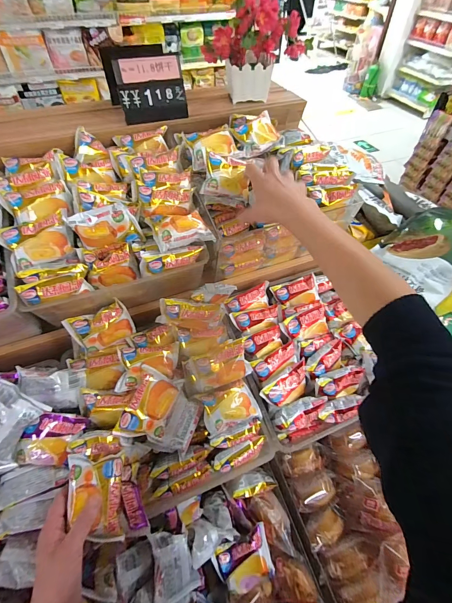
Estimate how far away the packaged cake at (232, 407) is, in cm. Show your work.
Edges: (203, 422), (256, 400)
True size ≈ 9.4 cm
Apparent size = √((256 - 203)² + (422 - 400)²) = 57 px
Focal length ≈ 300 px
Depth = focal length × true size / apparent size = 300 × 9.4 / 57 = 49.5 cm
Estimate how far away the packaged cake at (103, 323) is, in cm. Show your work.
Edges: (71, 339), (131, 317)
True size ≈ 10.5 cm
Apparent size = √((131 - 71)² + (339 - 317)²) = 64 px
Depth = focal length × true size / apparent size = 300 × 10.5 / 64 = 49.2 cm
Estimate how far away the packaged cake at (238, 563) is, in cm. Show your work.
Edges: (220, 577), (269, 546)
True size ≈ 9.5 cm
Apparent size = √((269 - 220)² + (577 - 546)²) = 58 px
Depth = focal length × true size / apparent size = 300 × 9.5 / 58 = 49.1 cm
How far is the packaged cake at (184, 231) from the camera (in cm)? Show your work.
Edges: (154, 240), (207, 226)
True size ≈ 8.8 cm
Apparent size = √((207 - 154)² + (240 - 226)²) = 55 px
Depth = focal length × true size / apparent size = 300 × 8.8 / 55 = 48.0 cm
